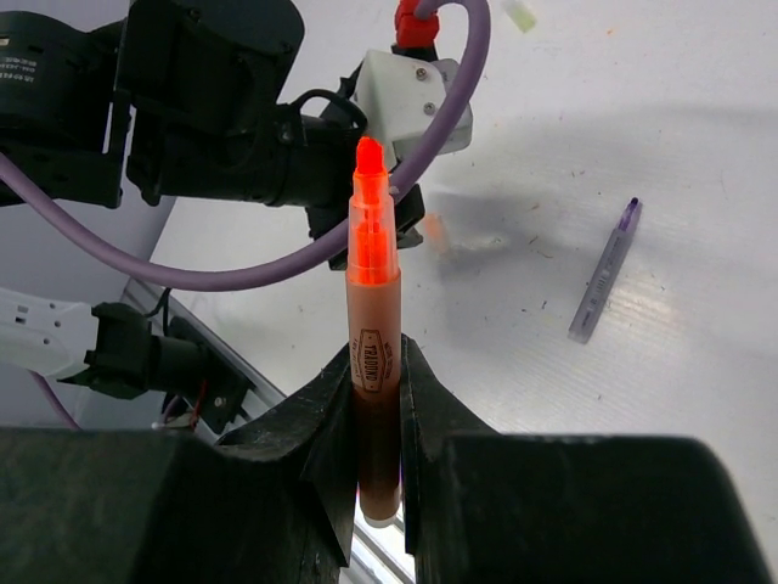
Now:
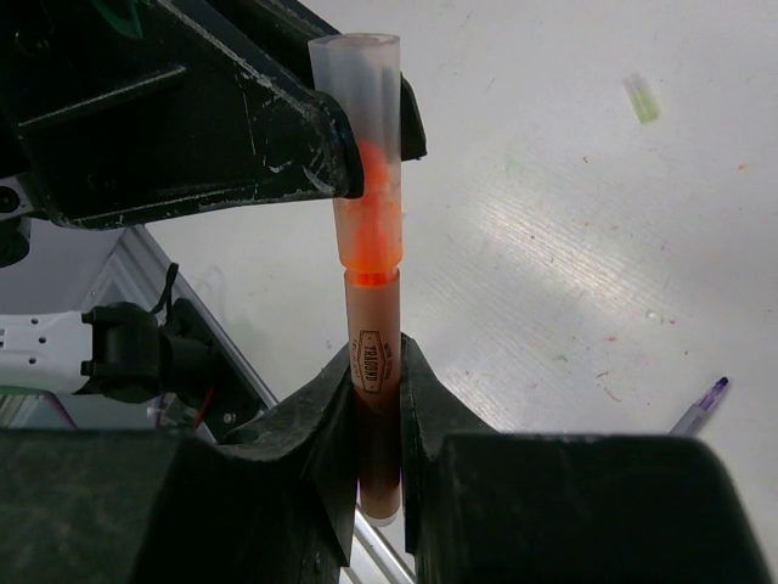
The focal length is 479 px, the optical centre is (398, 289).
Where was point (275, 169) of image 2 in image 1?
moved
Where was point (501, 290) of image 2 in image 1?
[437, 205]
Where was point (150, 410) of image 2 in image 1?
[155, 425]
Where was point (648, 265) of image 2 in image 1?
[552, 136]
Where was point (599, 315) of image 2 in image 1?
[521, 192]
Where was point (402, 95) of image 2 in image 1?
moved
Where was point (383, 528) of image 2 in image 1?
hidden
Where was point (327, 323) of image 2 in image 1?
[300, 291]
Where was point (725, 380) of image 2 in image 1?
[636, 200]
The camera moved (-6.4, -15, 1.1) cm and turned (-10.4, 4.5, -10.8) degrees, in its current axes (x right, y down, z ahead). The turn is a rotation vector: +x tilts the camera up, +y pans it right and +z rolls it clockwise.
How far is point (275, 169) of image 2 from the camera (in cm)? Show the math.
Same point in image 1: it moved, so can't triangulate
Depth ≈ 8.0 cm
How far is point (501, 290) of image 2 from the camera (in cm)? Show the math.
Same point in image 1: (437, 205)
Lens distortion: small
Corrected for the turn = (437, 205) rotated by (10.4, -4.5, 10.8) degrees = (425, 118)
Shift in y = 118 − 290 = -172 px
Pixels from centre = 118 − 289 = -171 px
Depth = (focal length × move down − pixels from centre × move ahead) ÷ shift = (479 × (-15) − (-171) × 1.1) ÷ (-172) = (-7185 − (-188.1)) ÷ (-172) = -6996.9 ÷ (-172) = 40.7 cm
